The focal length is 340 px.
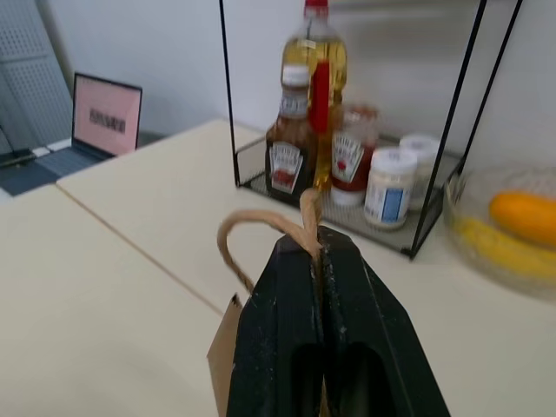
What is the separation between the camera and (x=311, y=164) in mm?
502

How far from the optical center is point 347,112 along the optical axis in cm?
47.8

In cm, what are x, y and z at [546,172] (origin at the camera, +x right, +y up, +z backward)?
(36.7, 4.8, -45.5)

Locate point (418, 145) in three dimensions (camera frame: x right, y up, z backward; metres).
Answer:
(0.199, 0.086, -0.468)

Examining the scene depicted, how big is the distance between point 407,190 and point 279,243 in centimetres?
40.0

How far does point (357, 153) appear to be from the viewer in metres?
0.48

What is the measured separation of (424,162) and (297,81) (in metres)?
0.20

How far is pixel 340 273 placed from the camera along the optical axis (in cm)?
7.1

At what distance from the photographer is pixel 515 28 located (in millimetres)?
413

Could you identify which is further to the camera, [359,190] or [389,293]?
[359,190]

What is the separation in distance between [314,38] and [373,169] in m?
0.19

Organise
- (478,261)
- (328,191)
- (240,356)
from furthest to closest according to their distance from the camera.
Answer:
(328,191) > (478,261) > (240,356)

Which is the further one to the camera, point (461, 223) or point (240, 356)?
point (461, 223)

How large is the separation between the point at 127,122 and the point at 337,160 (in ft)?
2.54

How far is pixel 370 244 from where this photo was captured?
17.54 inches

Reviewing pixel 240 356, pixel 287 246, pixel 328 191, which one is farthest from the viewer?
pixel 328 191

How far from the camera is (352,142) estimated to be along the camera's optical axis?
473 mm

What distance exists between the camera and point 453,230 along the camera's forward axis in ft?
1.40

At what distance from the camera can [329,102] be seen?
0.49 meters

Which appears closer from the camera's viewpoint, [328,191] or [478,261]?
[478,261]

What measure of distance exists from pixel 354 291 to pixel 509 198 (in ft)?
1.54

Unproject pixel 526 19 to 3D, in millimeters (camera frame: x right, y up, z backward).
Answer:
(301, 225, -404)

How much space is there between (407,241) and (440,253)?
4.1 centimetres
